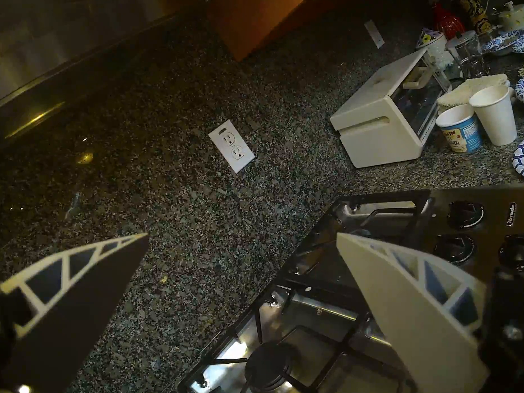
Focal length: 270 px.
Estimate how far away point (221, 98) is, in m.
0.656
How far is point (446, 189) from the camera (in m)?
0.496
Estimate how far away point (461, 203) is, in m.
0.420
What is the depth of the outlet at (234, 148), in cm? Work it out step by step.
True span ~ 11.2 cm
Opposite edges: (218, 126), (245, 164)
Apparent span = sqrt((245 - 218)**2 + (164 - 126)**2) = 47 px
Depth = focal length * true span / apparent span = 270 * 11.2 / 47 = 64.3 cm
